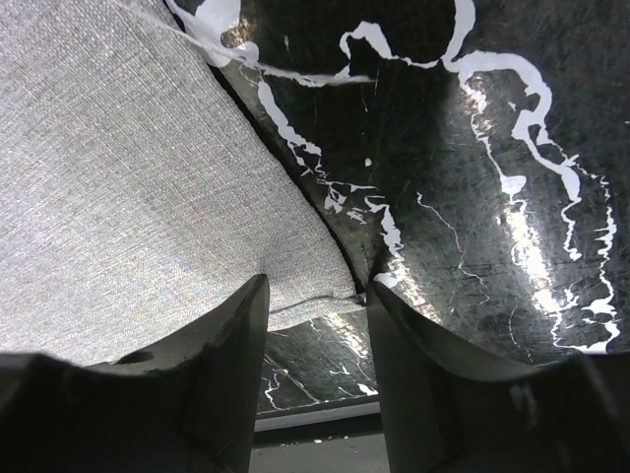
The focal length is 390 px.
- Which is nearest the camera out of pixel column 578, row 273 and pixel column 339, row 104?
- Pixel column 339, row 104.
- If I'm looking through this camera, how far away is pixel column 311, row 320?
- Approx. 17 centimetres.
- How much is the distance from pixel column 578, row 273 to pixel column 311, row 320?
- Approx. 10 centimetres.
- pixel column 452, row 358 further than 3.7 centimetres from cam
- Yes.
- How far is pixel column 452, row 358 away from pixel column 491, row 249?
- Approx. 7 centimetres.
